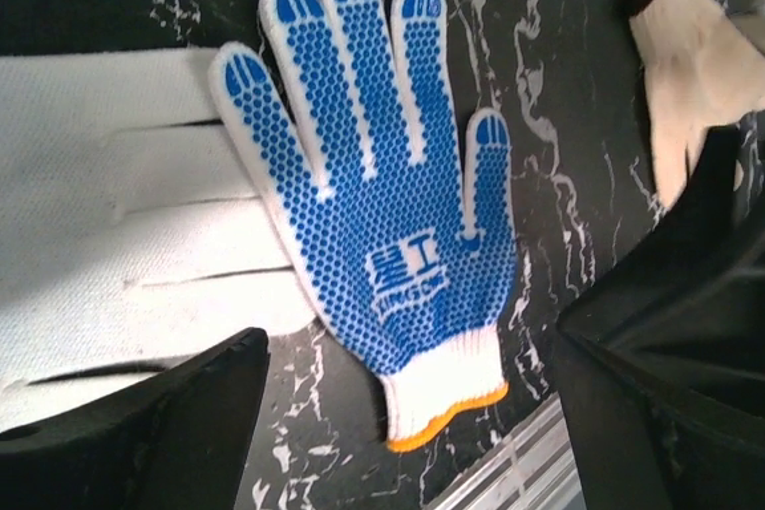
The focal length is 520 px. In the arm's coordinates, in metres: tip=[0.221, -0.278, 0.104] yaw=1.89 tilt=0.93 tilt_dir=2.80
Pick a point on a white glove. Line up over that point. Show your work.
White glove: at (104, 205)
Going straight down, the gripper lands at: (280, 291)
Error right in the image ≈ -0.060 m
Error up in the image ≈ 0.037 m
Image right, in the arm's axes = (cos(yaw), sin(yaw)) = (cos(1.89), sin(1.89)) = (-0.314, 0.949)
Image up, in the arm's axes = (-sin(yaw), cos(yaw)) = (-0.949, -0.314)
Move = error right * image right + error up * image up = -0.060 * (-0.314, 0.949) + 0.037 * (-0.949, -0.314) = (-0.016, -0.069) m
Goal = tip + move = (0.221, -0.278) + (-0.016, -0.069) = (0.205, -0.347) m
Distance to move = sqrt((-0.016)^2 + (-0.069)^2) = 0.071 m
Already lined up (within 0.02 m)? 0.071 >= 0.02, so no
